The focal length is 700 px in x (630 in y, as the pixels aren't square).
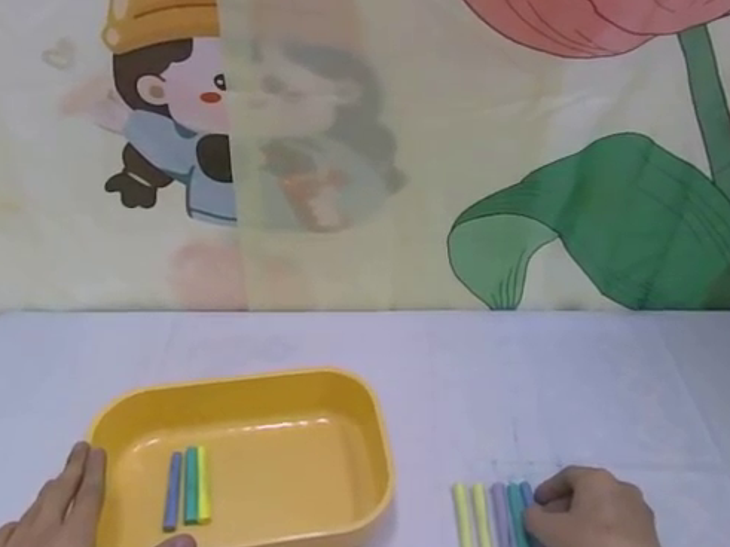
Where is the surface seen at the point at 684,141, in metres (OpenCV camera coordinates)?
(0.287, -0.132, 0.619)

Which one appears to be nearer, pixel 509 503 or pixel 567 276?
pixel 509 503

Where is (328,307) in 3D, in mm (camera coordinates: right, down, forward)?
(-42, 42, 808)

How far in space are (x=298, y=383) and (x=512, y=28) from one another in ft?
1.262

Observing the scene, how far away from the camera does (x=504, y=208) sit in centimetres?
68.5

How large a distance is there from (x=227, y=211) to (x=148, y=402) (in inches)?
8.03

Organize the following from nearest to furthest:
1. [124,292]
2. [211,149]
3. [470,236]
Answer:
[211,149] < [470,236] < [124,292]

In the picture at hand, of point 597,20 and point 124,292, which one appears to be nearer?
point 597,20

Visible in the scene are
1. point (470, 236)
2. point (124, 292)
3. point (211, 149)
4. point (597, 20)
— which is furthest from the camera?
point (124, 292)

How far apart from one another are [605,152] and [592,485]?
31.1cm

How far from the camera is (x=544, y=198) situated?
0.681 meters

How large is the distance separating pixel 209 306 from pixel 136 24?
37.1cm

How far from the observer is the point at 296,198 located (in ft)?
2.173

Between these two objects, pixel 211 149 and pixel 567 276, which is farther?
pixel 567 276

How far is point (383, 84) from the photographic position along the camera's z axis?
56.3cm

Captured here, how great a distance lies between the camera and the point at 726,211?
0.686m

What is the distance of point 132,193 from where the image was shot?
26.80 inches

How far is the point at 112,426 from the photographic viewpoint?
0.630 meters

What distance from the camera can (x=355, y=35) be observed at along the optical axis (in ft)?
1.723

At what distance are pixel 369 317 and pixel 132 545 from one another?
340 mm

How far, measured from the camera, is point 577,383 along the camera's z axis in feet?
2.444

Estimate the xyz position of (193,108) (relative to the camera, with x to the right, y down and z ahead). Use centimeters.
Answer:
(-15.0, -15.9, 59.6)

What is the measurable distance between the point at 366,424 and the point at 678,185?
0.382 meters
